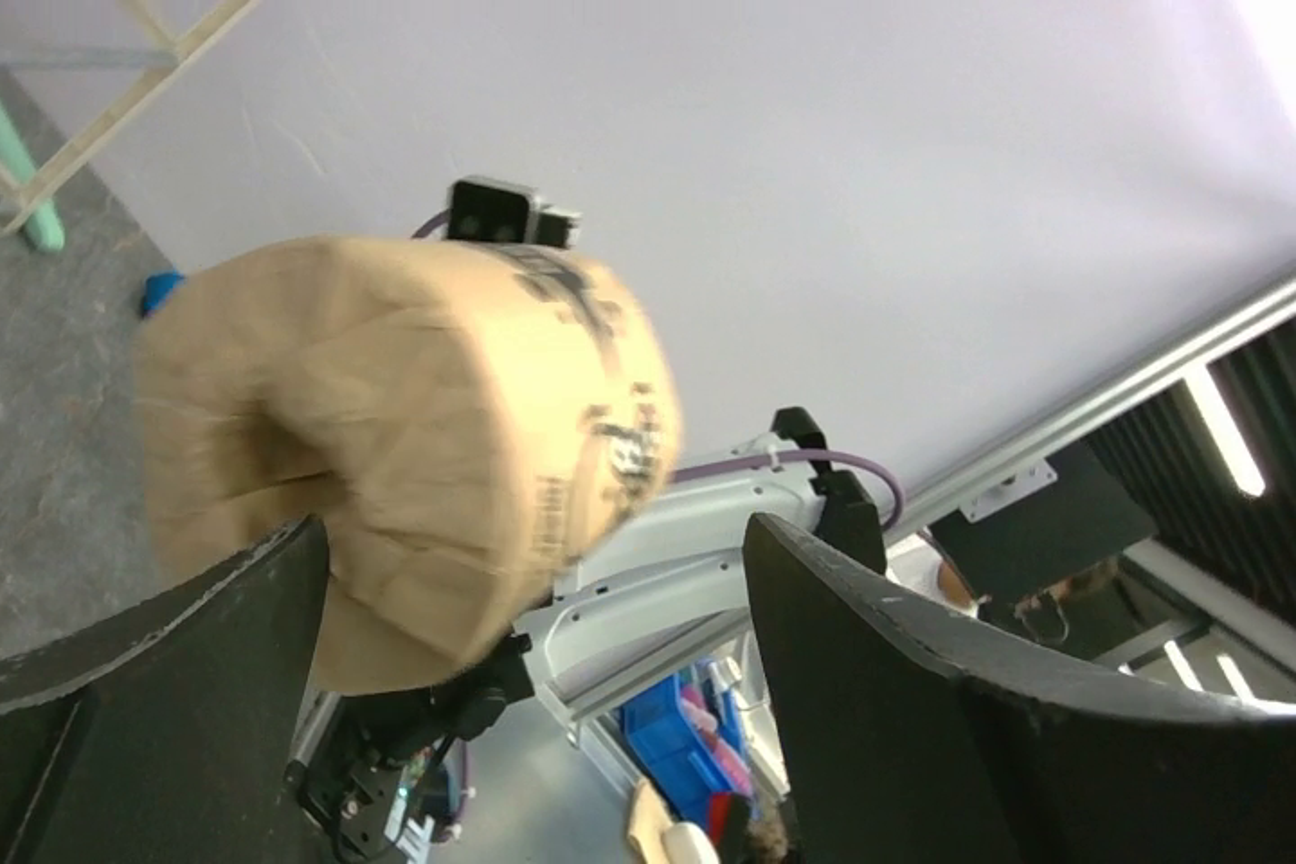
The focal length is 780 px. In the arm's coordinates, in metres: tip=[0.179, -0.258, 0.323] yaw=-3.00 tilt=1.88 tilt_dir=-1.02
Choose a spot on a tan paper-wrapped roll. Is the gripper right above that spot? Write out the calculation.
Tan paper-wrapped roll: pixel (413, 387)
Going straight down, the gripper lands at: (527, 536)
Gap right in the picture: about -0.035 m
Gap up in the picture: about 0.004 m
Picture right, in the arm's axes = (cos(yaw), sin(yaw)) = (cos(-3.00), sin(-3.00)) = (-0.990, -0.141)
Picture up, in the arm's axes = (-sin(yaw), cos(yaw)) = (0.141, -0.990)
Move = gap right * picture right + gap up * picture up = -0.035 * (-0.990, -0.141) + 0.004 * (0.141, -0.990) = (0.035, 0.001) m
Goal = tip + move = (0.179, -0.258) + (0.035, 0.001) = (0.214, -0.257) m
Length of the move = sqrt(0.035^2 + 0.001^2) = 0.035 m
Lined up (within 0.02 m)? 0.035 >= 0.02, so no
